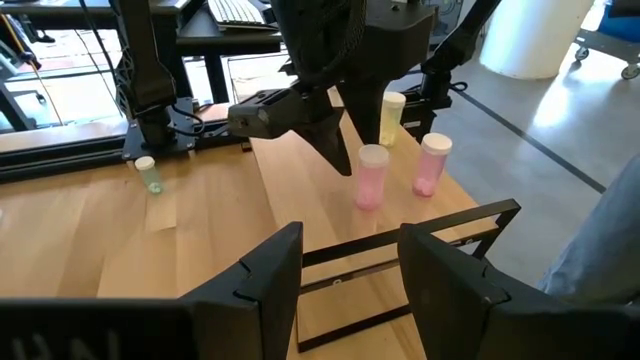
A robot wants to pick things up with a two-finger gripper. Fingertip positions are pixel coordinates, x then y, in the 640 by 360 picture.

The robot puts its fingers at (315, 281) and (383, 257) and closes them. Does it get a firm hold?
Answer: No

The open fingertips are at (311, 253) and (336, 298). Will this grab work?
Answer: Yes

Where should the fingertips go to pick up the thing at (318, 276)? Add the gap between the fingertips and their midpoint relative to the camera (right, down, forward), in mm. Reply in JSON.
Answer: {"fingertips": [[296, 285], [399, 253]], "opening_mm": 88, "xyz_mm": [22, 68, 255]}

